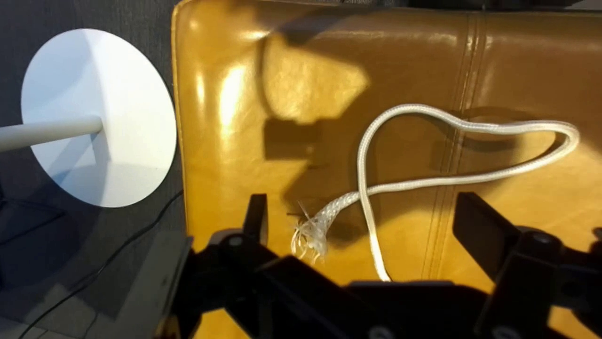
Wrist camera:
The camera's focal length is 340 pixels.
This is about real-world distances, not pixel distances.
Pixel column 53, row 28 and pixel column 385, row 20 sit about 1.334 m from each other.
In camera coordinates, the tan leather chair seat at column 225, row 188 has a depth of 0.301 m.
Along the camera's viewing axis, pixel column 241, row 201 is 0.301 m out.
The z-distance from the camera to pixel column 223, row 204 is 0.304 m.
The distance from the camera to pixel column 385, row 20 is 0.252 m.
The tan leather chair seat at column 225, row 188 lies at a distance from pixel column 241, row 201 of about 0.018 m.
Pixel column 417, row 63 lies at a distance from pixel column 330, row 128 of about 0.079 m.
